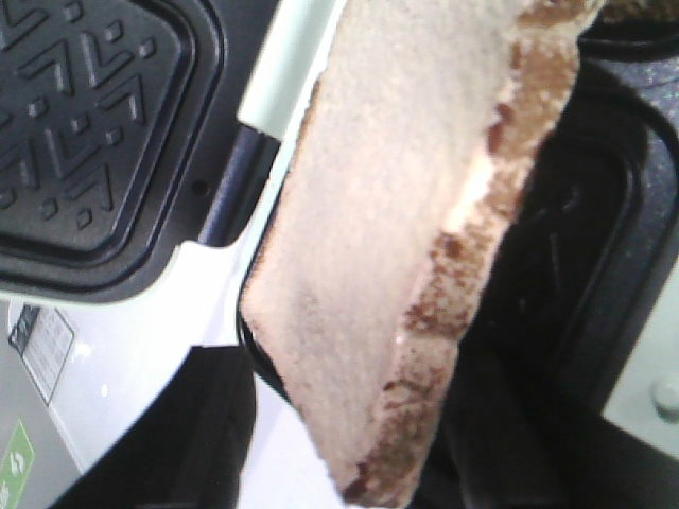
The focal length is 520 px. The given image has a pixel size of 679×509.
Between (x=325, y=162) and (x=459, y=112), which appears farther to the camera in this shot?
(x=325, y=162)

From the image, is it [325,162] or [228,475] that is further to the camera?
[325,162]

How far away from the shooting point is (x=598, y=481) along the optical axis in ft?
0.232

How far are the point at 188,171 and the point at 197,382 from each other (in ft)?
0.416

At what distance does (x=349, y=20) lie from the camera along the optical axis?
0.508ft

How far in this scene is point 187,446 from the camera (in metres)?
0.082

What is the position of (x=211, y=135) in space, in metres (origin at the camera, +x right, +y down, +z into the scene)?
(-0.050, -0.043, 0.209)

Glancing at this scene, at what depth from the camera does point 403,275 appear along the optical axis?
100 millimetres

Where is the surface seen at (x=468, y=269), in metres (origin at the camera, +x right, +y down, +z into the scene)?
(0.023, 0.005, 0.092)

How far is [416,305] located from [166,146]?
0.146 metres

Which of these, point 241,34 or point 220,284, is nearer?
point 241,34

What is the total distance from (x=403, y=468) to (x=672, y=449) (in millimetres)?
58

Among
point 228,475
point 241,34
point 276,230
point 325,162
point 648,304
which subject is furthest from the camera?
point 241,34

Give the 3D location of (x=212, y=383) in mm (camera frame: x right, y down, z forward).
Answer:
(-23, 27, 99)

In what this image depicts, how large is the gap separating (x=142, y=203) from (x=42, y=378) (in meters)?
0.336

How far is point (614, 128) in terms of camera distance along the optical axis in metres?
0.132

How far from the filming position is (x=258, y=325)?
7.19 inches

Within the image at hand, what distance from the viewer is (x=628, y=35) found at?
134mm

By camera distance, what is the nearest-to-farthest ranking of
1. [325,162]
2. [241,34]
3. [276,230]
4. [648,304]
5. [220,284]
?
1. [648,304]
2. [325,162]
3. [276,230]
4. [241,34]
5. [220,284]

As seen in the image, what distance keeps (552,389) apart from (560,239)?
56 millimetres

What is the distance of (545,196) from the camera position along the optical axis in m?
0.143

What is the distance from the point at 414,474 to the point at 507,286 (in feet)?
0.199

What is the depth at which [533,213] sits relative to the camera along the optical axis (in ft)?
0.474
